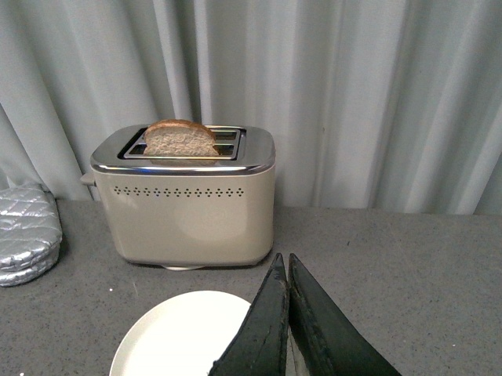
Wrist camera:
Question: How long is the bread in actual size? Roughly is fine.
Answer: 4 in.

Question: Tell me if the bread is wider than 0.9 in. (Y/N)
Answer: Y.

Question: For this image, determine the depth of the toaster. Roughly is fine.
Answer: 17 in.

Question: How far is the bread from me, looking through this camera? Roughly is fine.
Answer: 16 in.

